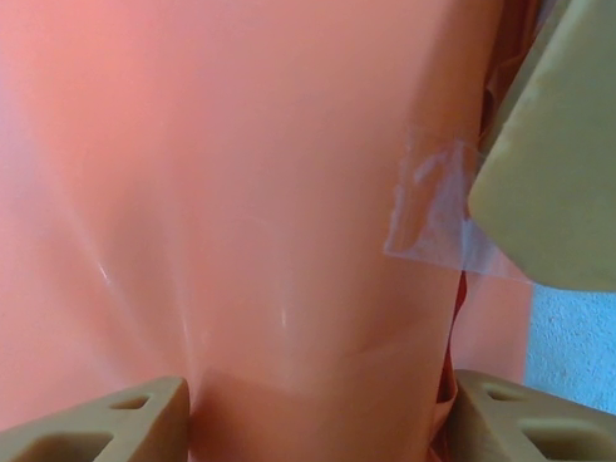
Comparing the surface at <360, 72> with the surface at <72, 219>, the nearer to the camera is the surface at <360, 72>.
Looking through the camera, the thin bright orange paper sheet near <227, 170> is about 102 mm away.
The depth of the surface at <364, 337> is 83 mm.
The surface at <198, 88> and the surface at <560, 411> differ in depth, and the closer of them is the surface at <560, 411>.
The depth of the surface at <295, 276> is 88 mm.
